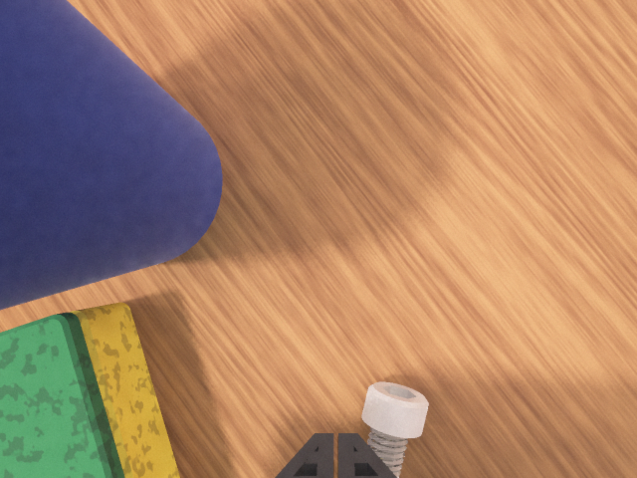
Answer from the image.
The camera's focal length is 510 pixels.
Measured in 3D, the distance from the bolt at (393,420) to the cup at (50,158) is 9 centimeters.
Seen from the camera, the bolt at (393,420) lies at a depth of 12 centimeters.
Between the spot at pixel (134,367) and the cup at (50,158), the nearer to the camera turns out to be the cup at (50,158).
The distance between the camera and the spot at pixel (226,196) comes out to 15 centimeters.
